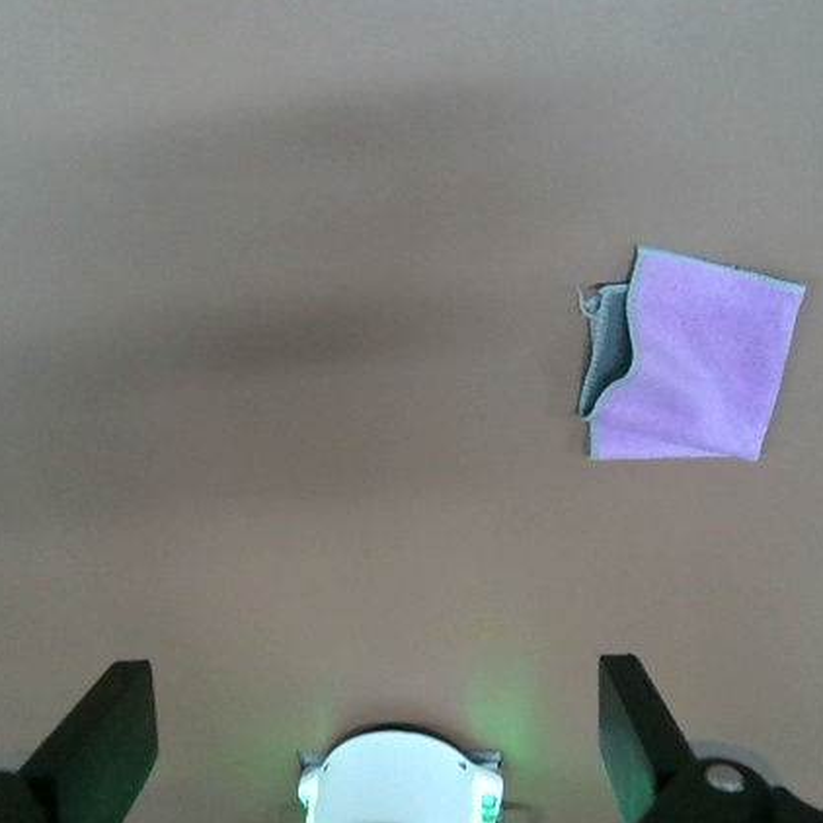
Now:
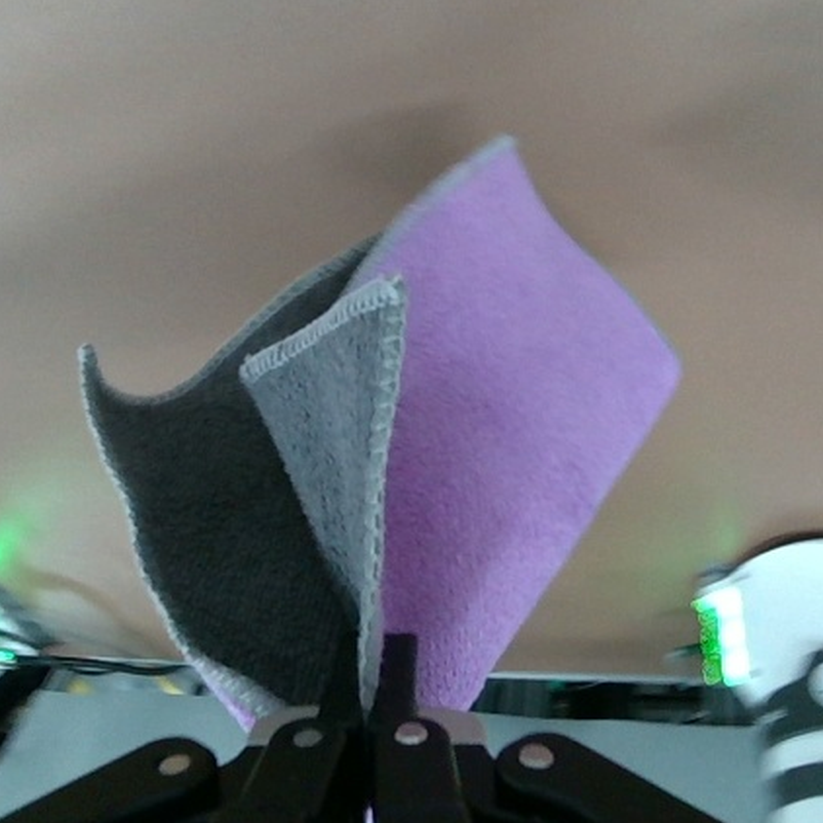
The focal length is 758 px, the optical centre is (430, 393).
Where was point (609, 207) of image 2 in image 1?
[190, 431]
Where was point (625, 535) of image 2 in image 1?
[231, 721]
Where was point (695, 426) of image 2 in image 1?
[276, 619]
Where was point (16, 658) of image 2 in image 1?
out of view
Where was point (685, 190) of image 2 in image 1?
[245, 425]
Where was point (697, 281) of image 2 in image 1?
[262, 497]
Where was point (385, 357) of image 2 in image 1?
out of view
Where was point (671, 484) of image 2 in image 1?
[264, 673]
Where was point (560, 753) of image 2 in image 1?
on the gripper
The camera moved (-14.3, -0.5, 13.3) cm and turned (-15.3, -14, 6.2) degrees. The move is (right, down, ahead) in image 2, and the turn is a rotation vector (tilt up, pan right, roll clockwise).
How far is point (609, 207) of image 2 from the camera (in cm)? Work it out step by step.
Match in image 1: (190, 431)
Lens distortion: small
Without the rotation = (190, 431) rotated by (15.3, 14, -6.2) degrees = (375, 244)
Parallax in x = 375 - 609 = -234 px
Pixels from centre = 375 - 430 = -55 px
Depth = (focal length * move right - pixels from centre * move ahead) / parallax = (758 * (-14.3) - (-55) * 13.3) / (-234) = (-10839.4 - (-731.5)) / (-234) = -10107.9 / (-234) = 43.2 cm
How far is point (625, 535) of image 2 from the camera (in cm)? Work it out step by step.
Match in image 1: (231, 721)
Lens distortion: small
Without the rotation = (231, 721) rotated by (15.3, 14, -6.2) degrees = (451, 503)
Parallax in x = 451 - 625 = -174 px
Pixels from centre = 451 - 430 = 21 px
Depth = (focal length * move right - pixels from centre * move ahead) / parallax = (758 * (-14.3) - 21 * 13.3) / (-174) = (-10839.4 - 279.3) / (-174) = -11118.7 / (-174) = 63.9 cm
